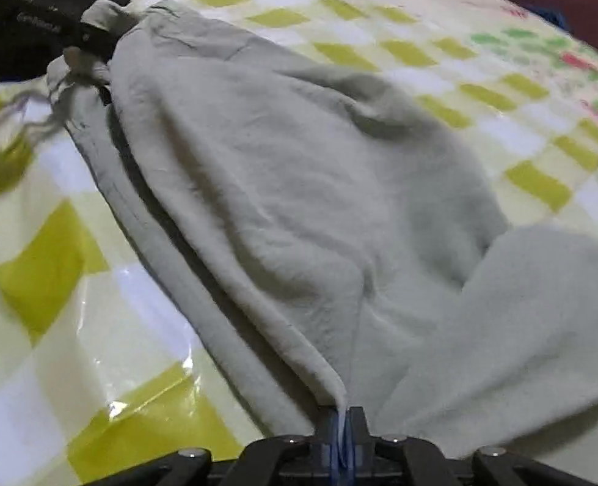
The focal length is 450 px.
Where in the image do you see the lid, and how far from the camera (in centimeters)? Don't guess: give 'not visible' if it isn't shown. not visible
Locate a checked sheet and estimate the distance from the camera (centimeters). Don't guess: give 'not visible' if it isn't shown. column 56, row 260, 19.2 cm
